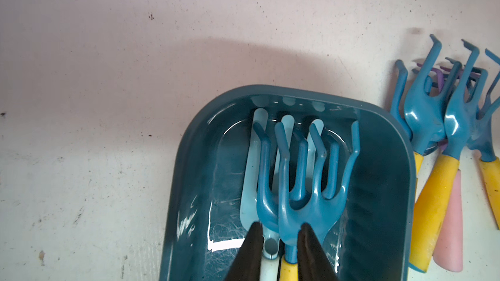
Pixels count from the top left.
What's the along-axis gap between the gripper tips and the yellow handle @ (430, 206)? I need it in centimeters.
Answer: 6.7 centimeters
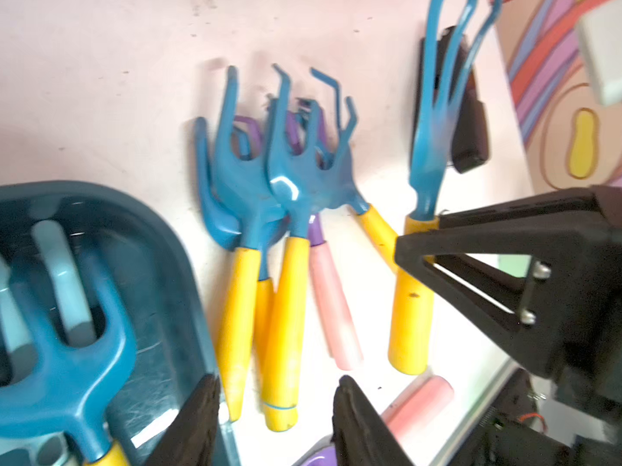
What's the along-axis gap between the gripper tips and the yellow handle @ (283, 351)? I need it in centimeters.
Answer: 7.1 centimeters
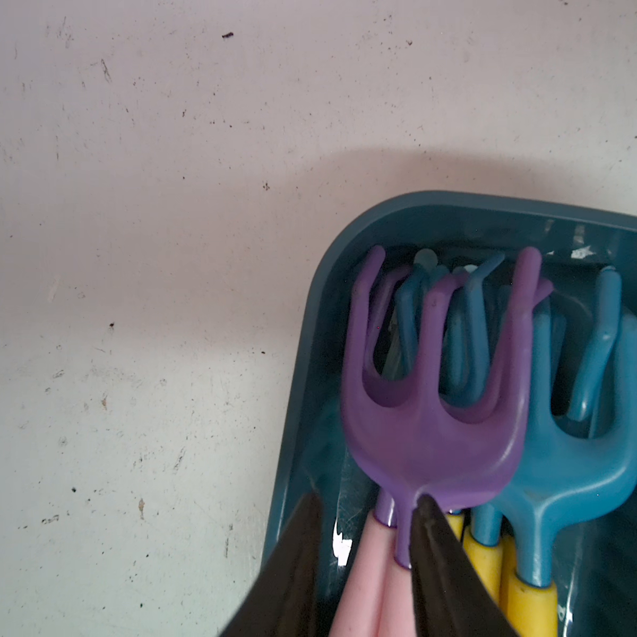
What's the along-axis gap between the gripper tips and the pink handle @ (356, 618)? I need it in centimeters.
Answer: 1.6 centimeters
